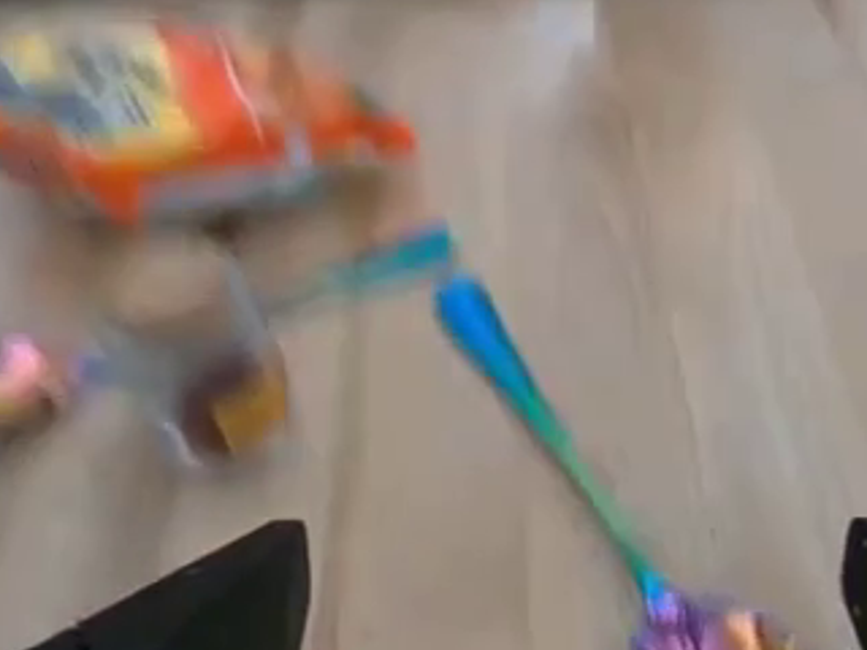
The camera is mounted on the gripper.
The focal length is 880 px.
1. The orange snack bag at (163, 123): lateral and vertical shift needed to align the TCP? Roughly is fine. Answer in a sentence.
To line the gripper up with the orange snack bag, it should move 11 centimetres to the left and 4 centimetres up.
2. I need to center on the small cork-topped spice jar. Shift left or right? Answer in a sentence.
Compared with the jaws, the small cork-topped spice jar is off to the left.
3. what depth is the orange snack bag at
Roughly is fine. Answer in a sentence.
Along the camera's viewing axis, the orange snack bag is 26 centimetres out.
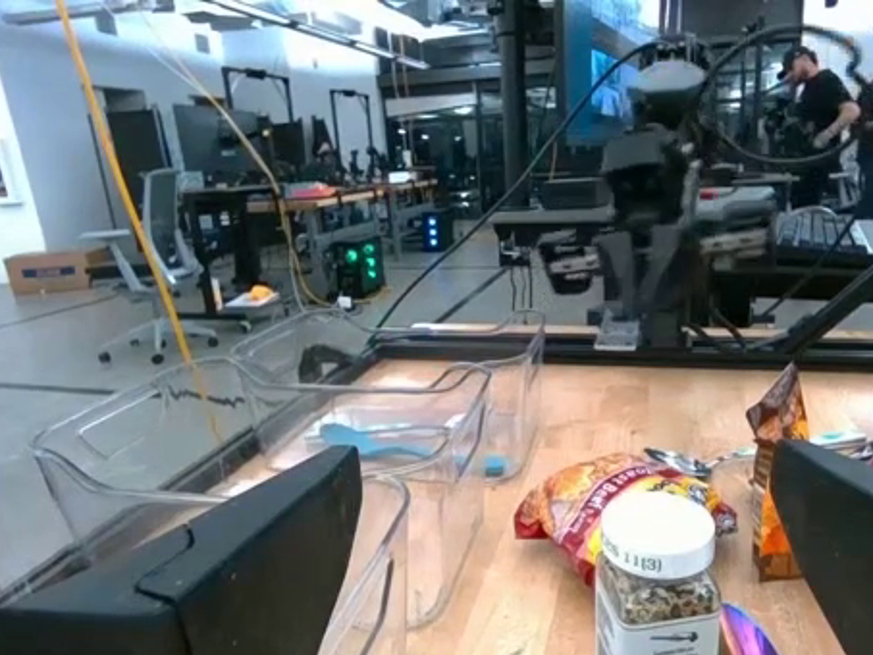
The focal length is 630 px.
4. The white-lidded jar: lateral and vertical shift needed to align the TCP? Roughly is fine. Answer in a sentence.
To line the gripper up with the white-lidded jar, it should move 5 centimetres to the right and 11 centimetres down.
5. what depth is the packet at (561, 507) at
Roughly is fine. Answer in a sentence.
Along the camera's viewing axis, the packet at (561, 507) is 41 centimetres out.
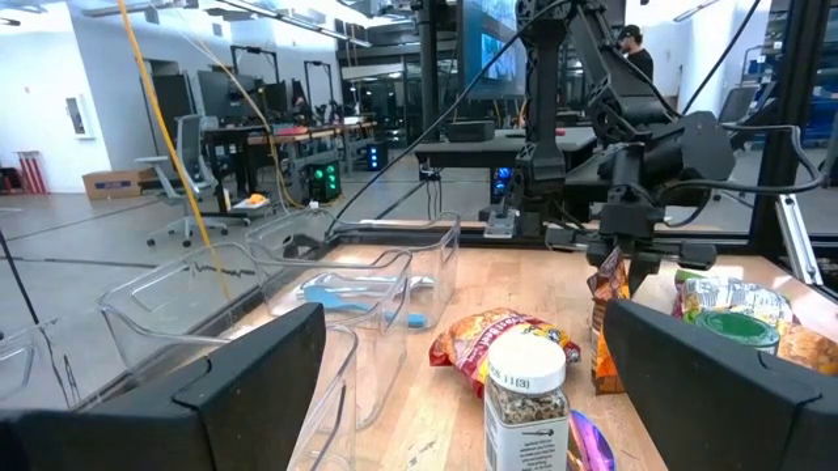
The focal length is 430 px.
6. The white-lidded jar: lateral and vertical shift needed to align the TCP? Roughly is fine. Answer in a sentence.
To line the gripper up with the white-lidded jar, it should move 5 centimetres to the right and 12 centimetres down.
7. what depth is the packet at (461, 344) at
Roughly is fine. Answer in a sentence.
Along the camera's viewing axis, the packet at (461, 344) is 41 centimetres out.
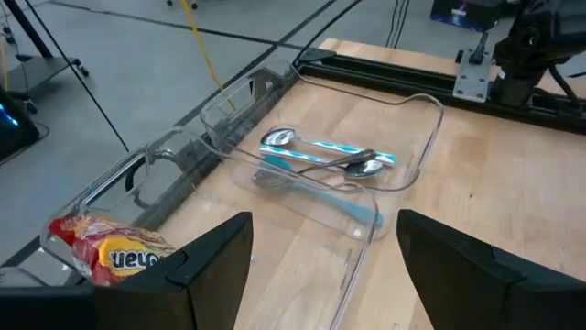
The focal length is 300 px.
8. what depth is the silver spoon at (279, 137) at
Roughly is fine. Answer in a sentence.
Along the camera's viewing axis, the silver spoon at (279, 137) is 46 centimetres out.
